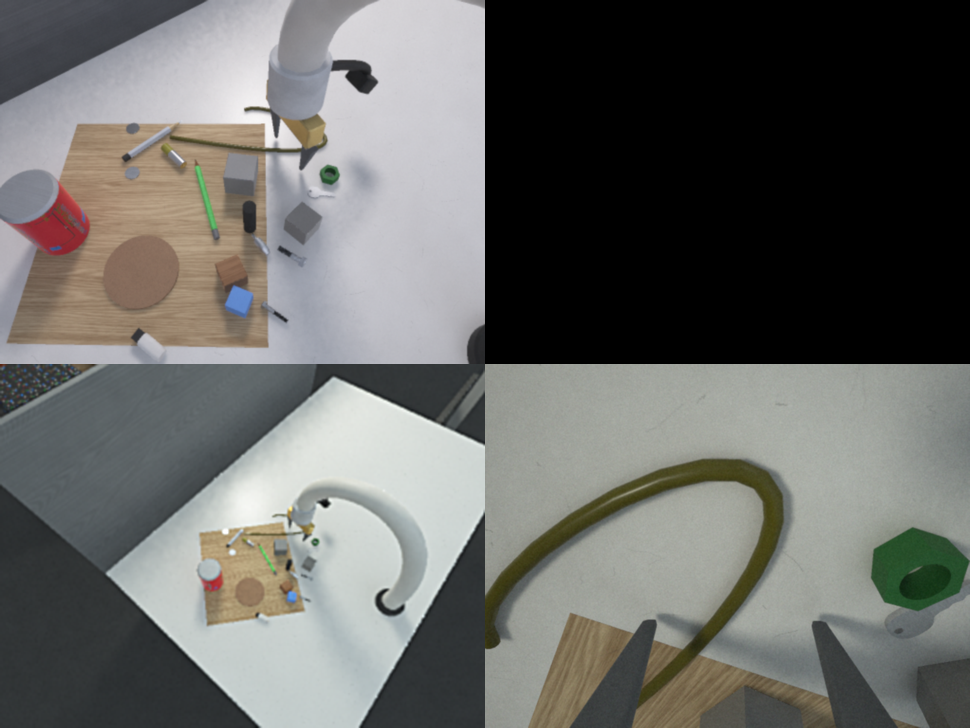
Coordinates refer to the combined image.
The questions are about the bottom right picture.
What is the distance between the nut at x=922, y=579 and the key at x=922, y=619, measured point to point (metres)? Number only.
0.028
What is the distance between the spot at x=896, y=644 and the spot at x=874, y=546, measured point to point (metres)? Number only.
0.065
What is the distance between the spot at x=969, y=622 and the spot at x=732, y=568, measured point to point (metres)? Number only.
0.113
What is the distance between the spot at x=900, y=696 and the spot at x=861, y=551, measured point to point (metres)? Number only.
0.117
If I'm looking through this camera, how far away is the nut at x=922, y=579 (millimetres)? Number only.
117
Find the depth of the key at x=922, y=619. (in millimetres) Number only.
133
